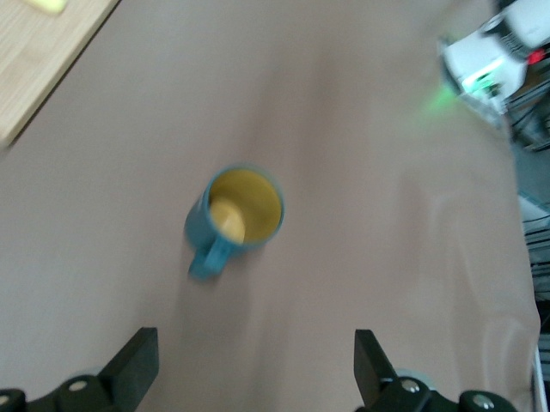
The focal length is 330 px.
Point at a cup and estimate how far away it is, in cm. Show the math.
Location: (237, 214)
Endpoints: (190, 241), (276, 184)
Apparent size = √((276 − 190)² + (241 − 184)²) = 103 px
Physical size ≈ 11.2 cm
Depth = focal length × physical size ÷ apparent size = 330 × 11.2 ÷ 103 = 35.9 cm
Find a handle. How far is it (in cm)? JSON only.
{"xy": [209, 262], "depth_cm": 31.9}
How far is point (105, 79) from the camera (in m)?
0.39
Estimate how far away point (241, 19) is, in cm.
53.8
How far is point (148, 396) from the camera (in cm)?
30.9
